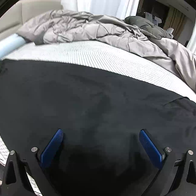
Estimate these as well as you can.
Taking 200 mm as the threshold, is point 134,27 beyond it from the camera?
Yes.
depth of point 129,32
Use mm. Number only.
480
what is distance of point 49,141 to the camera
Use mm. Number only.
76
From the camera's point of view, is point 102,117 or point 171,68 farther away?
point 171,68
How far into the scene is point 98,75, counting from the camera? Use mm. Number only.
210
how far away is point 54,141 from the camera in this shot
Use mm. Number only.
82
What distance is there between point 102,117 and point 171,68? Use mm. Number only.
532
